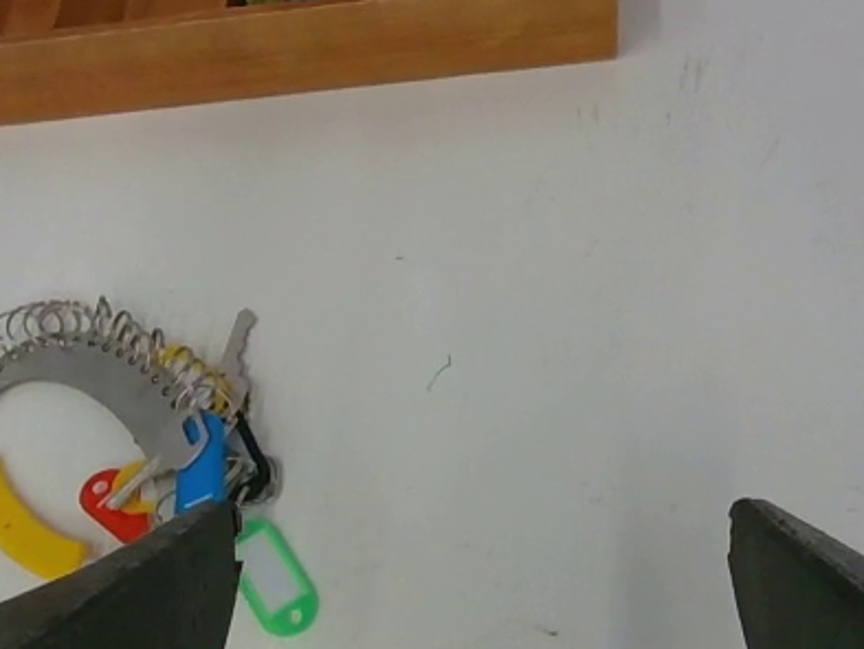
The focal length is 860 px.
the yellow segment at pixel (47, 553) L/R = left
fingertip plane to the yellow segment at pixel (47, 553) = 3 inches
